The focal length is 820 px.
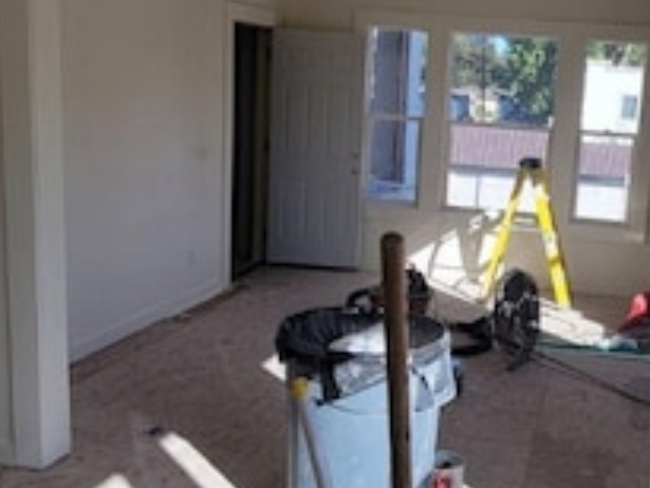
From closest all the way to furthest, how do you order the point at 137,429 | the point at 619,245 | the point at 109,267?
the point at 137,429 → the point at 109,267 → the point at 619,245

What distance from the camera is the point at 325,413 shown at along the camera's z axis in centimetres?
252

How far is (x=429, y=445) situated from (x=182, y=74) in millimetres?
3324

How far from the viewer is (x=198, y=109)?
18.2 ft

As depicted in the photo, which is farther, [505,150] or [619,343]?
[505,150]

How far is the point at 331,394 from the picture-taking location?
246 centimetres

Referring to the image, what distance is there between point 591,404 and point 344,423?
1.95 meters

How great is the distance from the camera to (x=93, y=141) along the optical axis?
4557 mm

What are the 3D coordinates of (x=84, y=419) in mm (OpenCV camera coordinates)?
(-992, 762, 3827)

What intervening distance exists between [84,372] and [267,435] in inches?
49.5

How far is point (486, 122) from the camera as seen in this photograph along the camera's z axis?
6.45 metres

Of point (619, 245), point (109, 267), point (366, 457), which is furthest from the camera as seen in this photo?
point (619, 245)

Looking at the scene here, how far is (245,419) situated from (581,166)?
11.8 feet

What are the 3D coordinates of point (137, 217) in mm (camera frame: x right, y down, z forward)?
(-1015, -158, 5017)

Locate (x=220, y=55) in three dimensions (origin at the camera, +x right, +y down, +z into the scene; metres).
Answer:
(-0.64, -1.27, 5.72)

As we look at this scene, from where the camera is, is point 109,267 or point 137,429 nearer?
point 137,429

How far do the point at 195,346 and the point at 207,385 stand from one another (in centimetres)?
64

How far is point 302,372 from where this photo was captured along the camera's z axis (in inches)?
98.7

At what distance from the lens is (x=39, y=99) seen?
3088 mm

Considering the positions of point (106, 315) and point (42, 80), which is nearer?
point (42, 80)

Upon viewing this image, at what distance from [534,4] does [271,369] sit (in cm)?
346

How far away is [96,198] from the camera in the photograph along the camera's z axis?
4615 mm

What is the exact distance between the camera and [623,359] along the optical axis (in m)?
4.62
